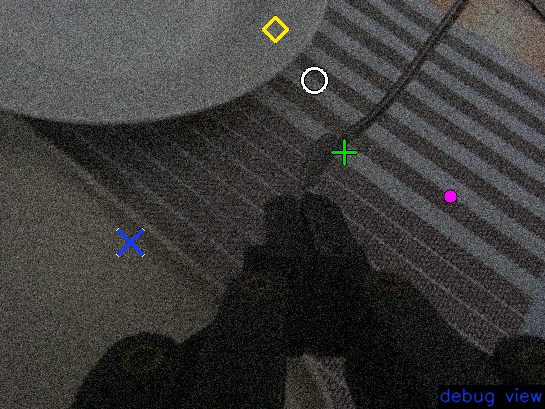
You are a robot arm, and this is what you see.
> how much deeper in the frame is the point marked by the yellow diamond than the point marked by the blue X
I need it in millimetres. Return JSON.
{"value_mm": 33}
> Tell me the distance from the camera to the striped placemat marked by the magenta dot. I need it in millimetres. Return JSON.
{"value_mm": 194}
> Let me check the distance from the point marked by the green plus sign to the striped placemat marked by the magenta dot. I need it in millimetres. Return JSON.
{"value_mm": 60}
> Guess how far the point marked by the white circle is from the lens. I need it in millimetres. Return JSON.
{"value_mm": 208}
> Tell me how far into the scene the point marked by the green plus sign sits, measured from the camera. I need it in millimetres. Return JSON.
{"value_mm": 192}
